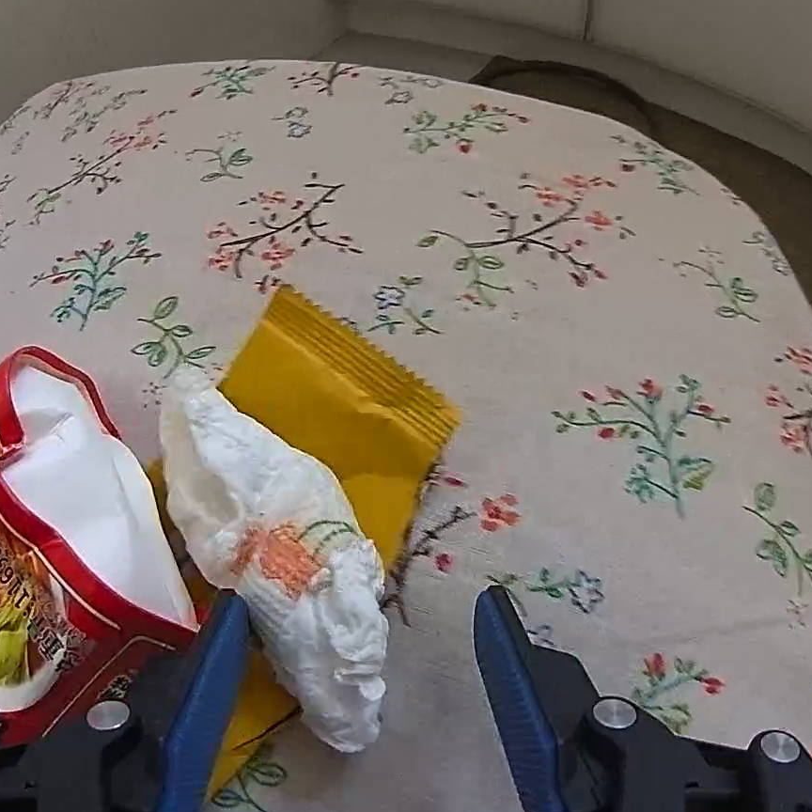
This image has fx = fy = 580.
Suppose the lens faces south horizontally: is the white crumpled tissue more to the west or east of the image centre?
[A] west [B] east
[B] east
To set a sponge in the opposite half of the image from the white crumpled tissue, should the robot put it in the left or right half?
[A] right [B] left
[A] right
